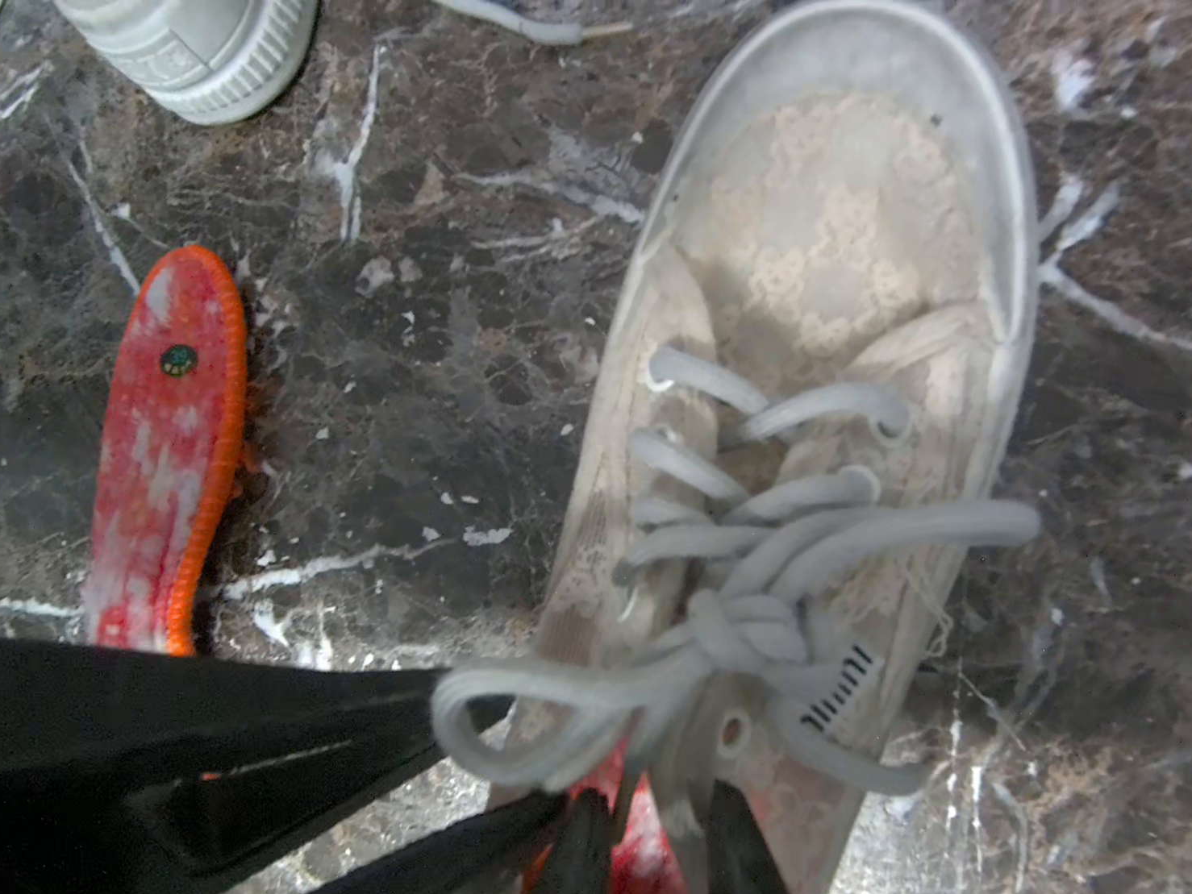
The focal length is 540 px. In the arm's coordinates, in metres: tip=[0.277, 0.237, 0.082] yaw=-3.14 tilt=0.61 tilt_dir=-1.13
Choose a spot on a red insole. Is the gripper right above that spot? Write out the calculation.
Red insole: pixel (646, 871)
Where the gripper would land: (661, 797)
Error right in the picture ≈ -0.004 m
Error up in the picture ≈ -0.015 m
Picture right, in the arm's axes = (cos(yaw), sin(yaw)) = (cos(-3.14), sin(-3.14)) = (-1.000, -0.002)
Picture up, in the arm's axes = (-sin(yaw), cos(yaw)) = (0.002, -1.000)
Move = error right * picture right + error up * picture up = -0.004 * (-1.000, -0.002) + (-0.015) * (0.002, -1.000) = (0.004, 0.015) m
Goal = tip + move = (0.277, 0.237) + (0.004, 0.015) = (0.281, 0.252) m
Distance to move = sqrt(0.004^2 + 0.015^2) = 0.016 m
Lined up (within 0.02 m)? 0.016 < 0.02, so yes
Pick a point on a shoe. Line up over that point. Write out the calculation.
Shoe: pixel (824, 274)
Where the gripper would land: (661, 797)
Error right in the picture ≈ 0.030 m
Error up in the picture ≈ 0.100 m
Picture right, in the arm's axes = (cos(yaw), sin(yaw)) = (cos(-3.14), sin(-3.14)) = (-1.000, -0.002)
Picture up, in the arm's axes = (-sin(yaw), cos(yaw)) = (0.002, -1.000)
Move = error right * picture right + error up * picture up = 0.030 * (-1.000, -0.002) + 0.100 * (0.002, -1.000) = (-0.030, -0.100) m
Goal = tip + move = (0.277, 0.237) + (-0.030, -0.100) = (0.247, 0.137) m
Distance to move = sqrt((-0.030)^2 + (-0.100)^2) = 0.104 m
Lined up to begin with (within 0.02 m)? 0.104 >= 0.02, so no
